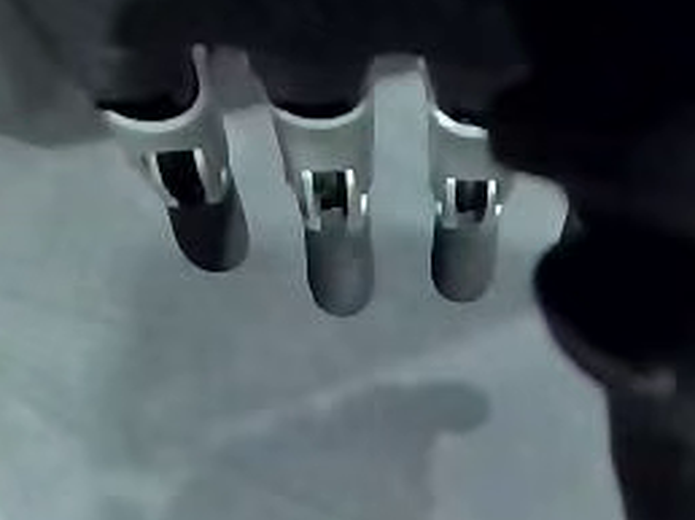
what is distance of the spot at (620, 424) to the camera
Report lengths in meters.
0.08 m
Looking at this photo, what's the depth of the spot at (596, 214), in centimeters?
7 cm
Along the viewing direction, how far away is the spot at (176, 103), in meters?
0.13 m
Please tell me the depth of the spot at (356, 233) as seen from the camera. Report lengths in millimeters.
168 mm
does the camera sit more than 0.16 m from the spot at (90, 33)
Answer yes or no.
No
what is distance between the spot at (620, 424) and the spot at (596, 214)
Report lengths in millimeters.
21 mm
